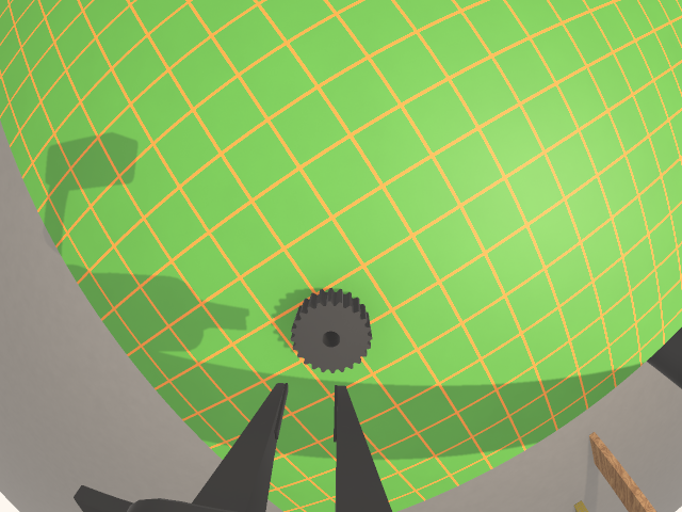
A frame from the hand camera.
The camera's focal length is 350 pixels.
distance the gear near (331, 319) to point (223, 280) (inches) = 2.9
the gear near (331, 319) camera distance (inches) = 7.5
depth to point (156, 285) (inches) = 8.3
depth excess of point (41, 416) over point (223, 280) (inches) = 44.8
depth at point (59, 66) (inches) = 6.8
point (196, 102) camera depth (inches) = 7.2
